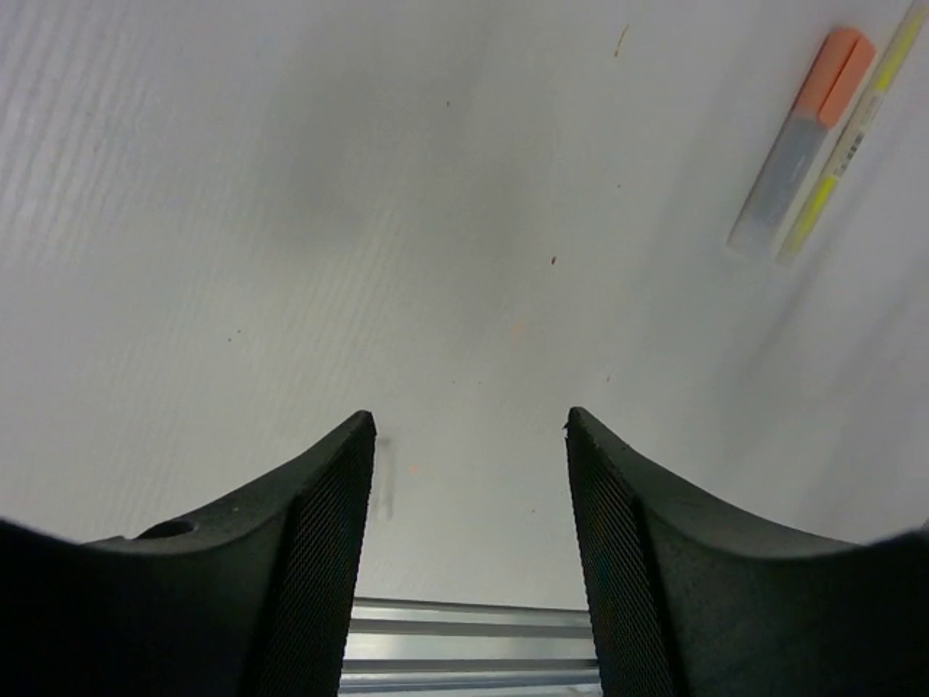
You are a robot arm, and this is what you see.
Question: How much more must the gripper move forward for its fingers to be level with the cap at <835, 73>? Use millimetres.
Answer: Looks like 203 millimetres.

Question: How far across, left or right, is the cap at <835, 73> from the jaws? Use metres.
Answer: I'd say 0.182 metres right.

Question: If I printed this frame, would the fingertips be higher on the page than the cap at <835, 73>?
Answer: No.

